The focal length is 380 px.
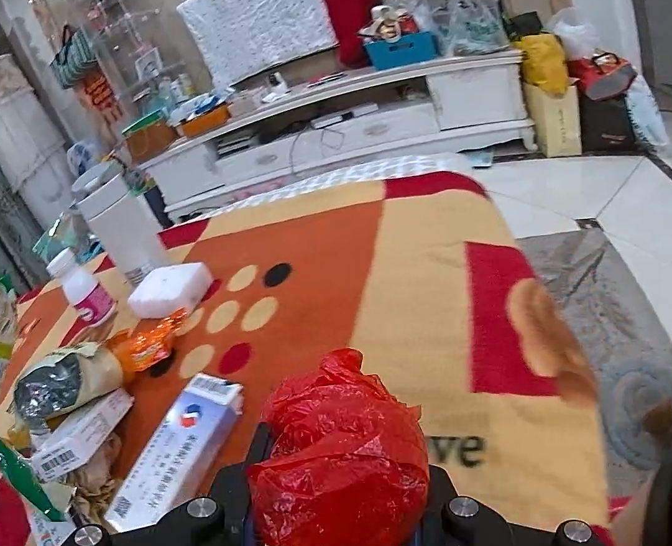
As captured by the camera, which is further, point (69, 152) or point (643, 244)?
point (69, 152)

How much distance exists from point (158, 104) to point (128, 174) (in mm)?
494

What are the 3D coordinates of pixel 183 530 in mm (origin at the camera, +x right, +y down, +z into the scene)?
(-31, 50, 60)

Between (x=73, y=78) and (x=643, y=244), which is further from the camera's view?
(x=73, y=78)

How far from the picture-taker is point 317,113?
6.052 feet

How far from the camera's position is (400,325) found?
10.36 inches

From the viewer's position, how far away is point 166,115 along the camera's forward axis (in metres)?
1.811

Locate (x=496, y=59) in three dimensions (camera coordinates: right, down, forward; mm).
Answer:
(659, -918, 1326)

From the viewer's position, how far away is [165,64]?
1.859 meters

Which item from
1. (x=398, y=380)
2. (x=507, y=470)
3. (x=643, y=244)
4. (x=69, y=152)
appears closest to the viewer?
(x=507, y=470)

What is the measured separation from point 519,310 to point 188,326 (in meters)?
0.286

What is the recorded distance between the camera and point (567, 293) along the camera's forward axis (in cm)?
86.4

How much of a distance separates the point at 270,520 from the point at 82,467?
216 mm

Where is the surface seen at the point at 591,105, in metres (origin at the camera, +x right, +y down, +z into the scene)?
(1.127, -0.805, 1.323)

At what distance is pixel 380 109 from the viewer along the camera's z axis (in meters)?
1.670

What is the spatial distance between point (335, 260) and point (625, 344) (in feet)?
2.494

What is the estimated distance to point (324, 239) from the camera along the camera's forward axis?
1.282 ft

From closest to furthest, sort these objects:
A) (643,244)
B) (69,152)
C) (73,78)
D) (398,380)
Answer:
(398,380) < (643,244) < (73,78) < (69,152)

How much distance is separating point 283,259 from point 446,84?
145.1 centimetres

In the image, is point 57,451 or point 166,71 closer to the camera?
point 57,451

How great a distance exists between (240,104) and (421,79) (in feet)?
2.720

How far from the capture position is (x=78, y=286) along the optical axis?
1.355 ft

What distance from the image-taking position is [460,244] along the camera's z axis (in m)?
0.318
